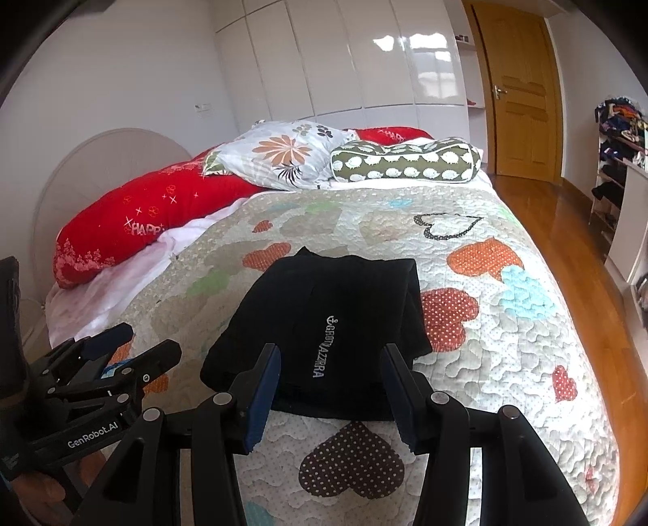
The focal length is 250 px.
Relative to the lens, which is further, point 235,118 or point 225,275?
point 235,118

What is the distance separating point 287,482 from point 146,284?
52.8cm

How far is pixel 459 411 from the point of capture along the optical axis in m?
0.067

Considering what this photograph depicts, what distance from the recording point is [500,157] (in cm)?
190.8

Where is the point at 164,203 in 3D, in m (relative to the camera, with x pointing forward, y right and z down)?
(0.666, -0.531, -0.275)

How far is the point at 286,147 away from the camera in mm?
715

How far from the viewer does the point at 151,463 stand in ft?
0.144

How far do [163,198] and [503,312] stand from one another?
0.909 m

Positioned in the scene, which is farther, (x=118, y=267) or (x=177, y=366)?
(x=118, y=267)

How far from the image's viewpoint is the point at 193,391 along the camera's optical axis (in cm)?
23.7

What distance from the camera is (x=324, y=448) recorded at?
0.572ft

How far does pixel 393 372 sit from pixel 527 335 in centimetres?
21.2

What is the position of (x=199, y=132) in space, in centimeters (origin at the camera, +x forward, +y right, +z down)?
(168.3, -110.5, -136.5)

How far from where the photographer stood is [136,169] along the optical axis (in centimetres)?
123.5

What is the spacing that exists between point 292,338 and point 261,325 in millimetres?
44

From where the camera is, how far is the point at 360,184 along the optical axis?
25.03 inches

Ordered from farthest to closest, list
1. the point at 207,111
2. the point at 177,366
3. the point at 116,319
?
the point at 207,111, the point at 116,319, the point at 177,366

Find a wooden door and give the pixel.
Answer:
[523, 93]
